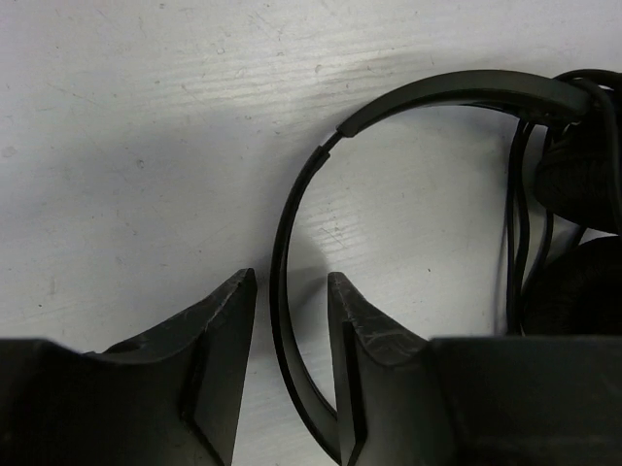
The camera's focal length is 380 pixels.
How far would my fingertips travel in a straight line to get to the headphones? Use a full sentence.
The Euclidean distance from the gripper fingertips to the headphones is 0.119 m.

